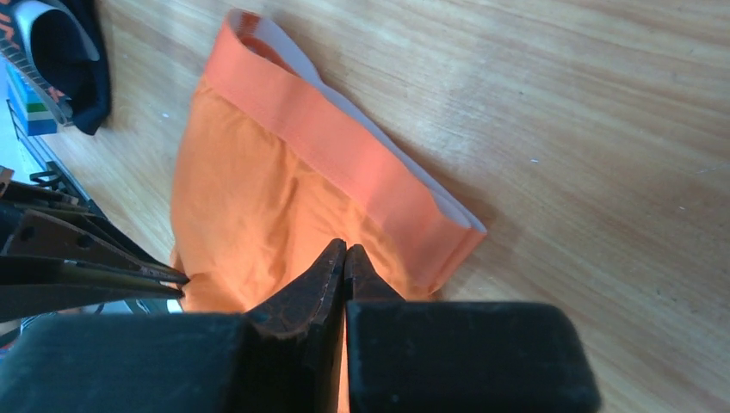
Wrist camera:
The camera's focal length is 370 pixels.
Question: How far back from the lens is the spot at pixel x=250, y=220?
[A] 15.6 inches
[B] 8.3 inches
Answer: B

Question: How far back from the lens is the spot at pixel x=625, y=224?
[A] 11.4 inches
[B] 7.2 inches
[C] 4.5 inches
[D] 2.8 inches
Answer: C

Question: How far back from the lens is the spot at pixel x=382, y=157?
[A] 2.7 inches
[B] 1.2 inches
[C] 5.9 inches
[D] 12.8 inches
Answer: C

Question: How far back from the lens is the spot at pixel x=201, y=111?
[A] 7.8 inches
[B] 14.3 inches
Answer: A

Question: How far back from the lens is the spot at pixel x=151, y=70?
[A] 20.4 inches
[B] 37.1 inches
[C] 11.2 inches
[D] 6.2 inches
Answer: C

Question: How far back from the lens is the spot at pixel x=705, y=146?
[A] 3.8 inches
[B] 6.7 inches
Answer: A

